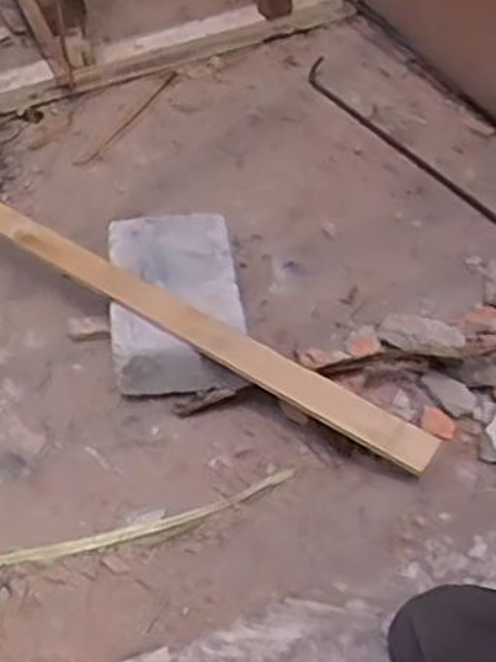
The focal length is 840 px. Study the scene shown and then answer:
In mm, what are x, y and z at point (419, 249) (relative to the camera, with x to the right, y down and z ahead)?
(286, -138, 1431)

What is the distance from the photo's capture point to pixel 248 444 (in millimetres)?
1172

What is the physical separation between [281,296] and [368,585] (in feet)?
1.767

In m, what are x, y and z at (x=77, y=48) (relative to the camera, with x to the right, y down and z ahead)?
(-0.368, -0.610, 1.768)

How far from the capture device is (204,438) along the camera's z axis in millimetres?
1196

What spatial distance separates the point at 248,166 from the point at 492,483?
2.728 feet

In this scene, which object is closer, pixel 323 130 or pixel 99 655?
pixel 99 655

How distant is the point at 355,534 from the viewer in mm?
1042

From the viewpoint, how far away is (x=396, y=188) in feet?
5.106

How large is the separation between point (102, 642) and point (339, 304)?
2.189 ft

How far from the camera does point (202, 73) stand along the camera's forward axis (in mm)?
1883

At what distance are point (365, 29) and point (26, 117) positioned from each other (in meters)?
0.790

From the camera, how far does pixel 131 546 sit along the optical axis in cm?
107.8

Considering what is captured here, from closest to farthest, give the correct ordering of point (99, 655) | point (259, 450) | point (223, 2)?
1. point (99, 655)
2. point (259, 450)
3. point (223, 2)

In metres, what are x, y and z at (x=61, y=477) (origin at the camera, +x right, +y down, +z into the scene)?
(-0.264, 0.208, 1.173)

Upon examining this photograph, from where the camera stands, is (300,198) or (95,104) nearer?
(300,198)

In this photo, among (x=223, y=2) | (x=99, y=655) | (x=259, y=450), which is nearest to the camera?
(x=99, y=655)

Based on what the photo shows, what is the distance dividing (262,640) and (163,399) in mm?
406

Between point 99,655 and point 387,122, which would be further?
point 387,122

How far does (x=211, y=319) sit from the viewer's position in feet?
3.921

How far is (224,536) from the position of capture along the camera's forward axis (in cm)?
106.8

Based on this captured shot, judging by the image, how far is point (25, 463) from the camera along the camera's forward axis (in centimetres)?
119.4

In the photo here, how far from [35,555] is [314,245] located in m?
0.705
